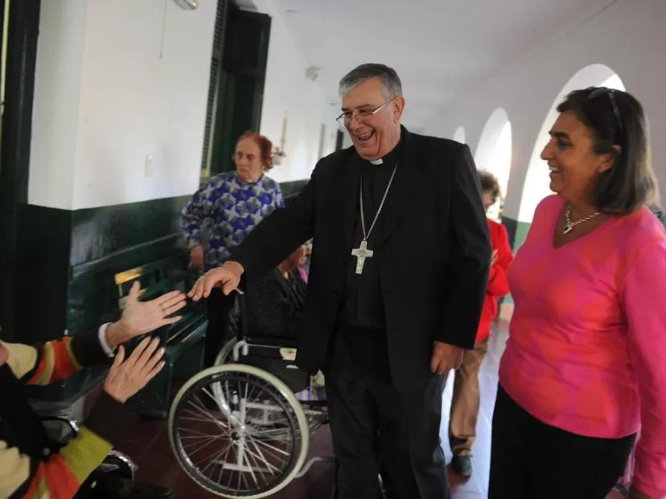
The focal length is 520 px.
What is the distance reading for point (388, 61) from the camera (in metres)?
7.00

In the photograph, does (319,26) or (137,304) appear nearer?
(137,304)

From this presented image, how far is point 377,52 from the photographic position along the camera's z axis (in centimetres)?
651

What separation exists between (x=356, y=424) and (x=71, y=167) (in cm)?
157

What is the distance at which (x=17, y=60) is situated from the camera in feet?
6.91

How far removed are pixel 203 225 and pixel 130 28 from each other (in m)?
1.04

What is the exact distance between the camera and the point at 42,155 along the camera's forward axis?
224 cm

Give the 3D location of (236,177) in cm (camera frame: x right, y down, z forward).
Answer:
(-54, -40, 292)

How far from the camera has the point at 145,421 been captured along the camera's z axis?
2.74 m

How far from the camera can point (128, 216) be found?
267cm

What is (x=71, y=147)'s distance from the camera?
2210mm

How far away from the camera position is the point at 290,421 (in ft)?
6.77

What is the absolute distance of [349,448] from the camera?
1.70 meters

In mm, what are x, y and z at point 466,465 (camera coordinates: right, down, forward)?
(647, 1050, 2528)

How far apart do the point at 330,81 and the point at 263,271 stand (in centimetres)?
814

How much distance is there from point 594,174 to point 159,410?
235cm

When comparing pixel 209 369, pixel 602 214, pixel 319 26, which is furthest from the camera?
pixel 319 26

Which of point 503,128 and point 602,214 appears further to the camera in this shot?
point 503,128

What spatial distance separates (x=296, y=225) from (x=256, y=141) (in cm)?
134

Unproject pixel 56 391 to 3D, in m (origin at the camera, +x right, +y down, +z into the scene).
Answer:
(-1.25, 0.64, 2.40)

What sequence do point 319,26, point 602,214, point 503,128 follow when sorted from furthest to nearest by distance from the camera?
1. point 503,128
2. point 319,26
3. point 602,214

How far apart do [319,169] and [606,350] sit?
97 cm

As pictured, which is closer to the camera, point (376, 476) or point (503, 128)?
point (376, 476)
